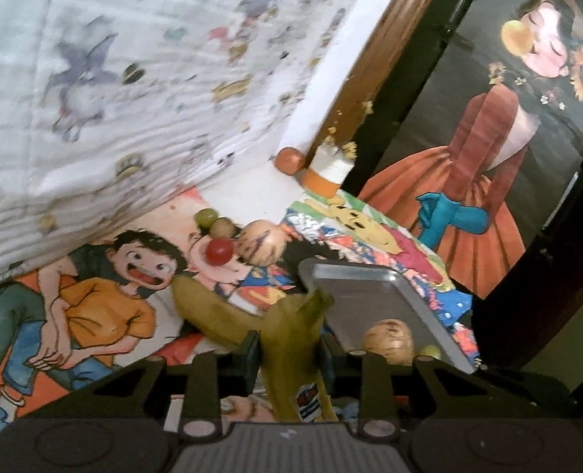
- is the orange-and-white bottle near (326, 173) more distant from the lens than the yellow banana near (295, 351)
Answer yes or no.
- Yes.
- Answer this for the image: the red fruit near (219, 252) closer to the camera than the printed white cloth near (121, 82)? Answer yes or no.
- No.
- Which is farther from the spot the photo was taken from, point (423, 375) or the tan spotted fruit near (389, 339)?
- The tan spotted fruit near (389, 339).
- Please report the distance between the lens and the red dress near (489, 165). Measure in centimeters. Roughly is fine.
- 79 cm.
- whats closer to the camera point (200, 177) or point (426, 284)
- Point (200, 177).
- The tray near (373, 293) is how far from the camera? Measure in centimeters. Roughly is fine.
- 40 cm.
